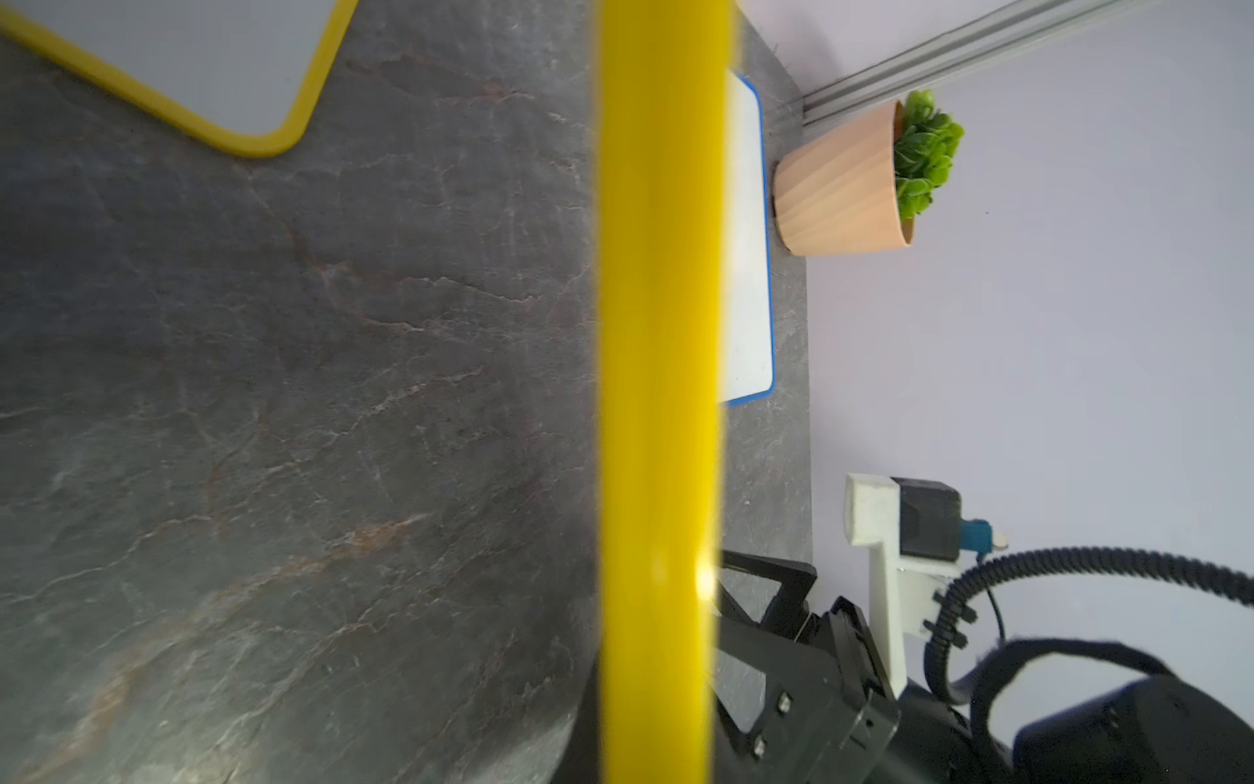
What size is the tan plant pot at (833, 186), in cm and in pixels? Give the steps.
Actual size ≈ 12.1 cm
Edges: (772, 187), (894, 176)
Size in pixels = sqrt((894 - 772)^2 + (187 - 176)^2) = 122 px
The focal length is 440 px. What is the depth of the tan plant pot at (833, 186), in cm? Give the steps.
Distance = focal length * actual size / size in pixels = 440 * 12.1 / 122 = 43.6 cm
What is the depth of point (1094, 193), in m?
0.457
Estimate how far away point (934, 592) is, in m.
0.192
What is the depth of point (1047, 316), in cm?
48.5
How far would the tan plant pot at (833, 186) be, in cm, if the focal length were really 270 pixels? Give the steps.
Distance = focal length * actual size / size in pixels = 270 * 12.1 / 122 = 26.8 cm
